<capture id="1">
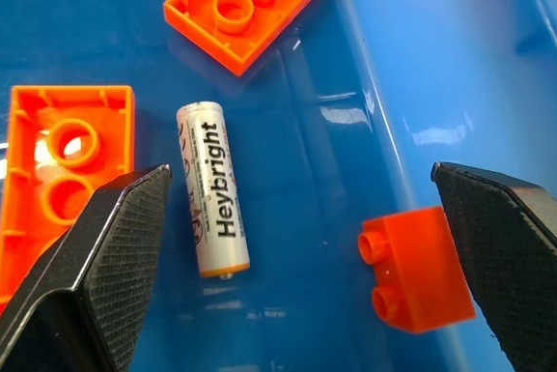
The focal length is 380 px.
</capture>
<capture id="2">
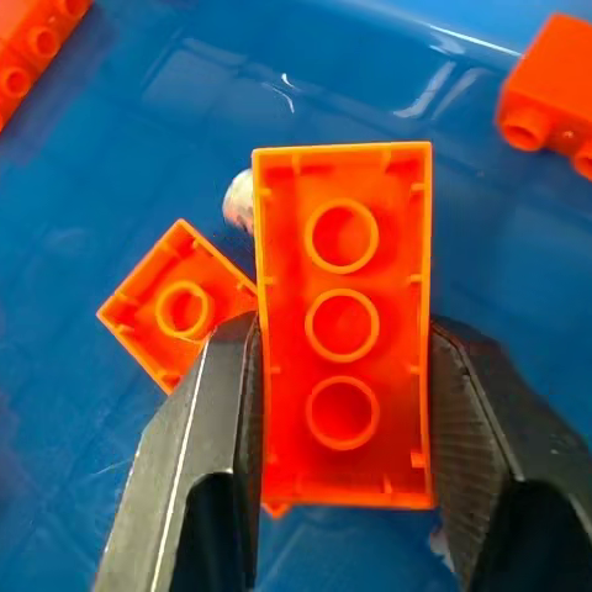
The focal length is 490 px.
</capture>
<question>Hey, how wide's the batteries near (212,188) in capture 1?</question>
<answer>0.5 inches.</answer>
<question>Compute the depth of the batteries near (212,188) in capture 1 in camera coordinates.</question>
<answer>4.2 inches.</answer>
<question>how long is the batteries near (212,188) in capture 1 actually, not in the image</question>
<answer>1.9 inches.</answer>
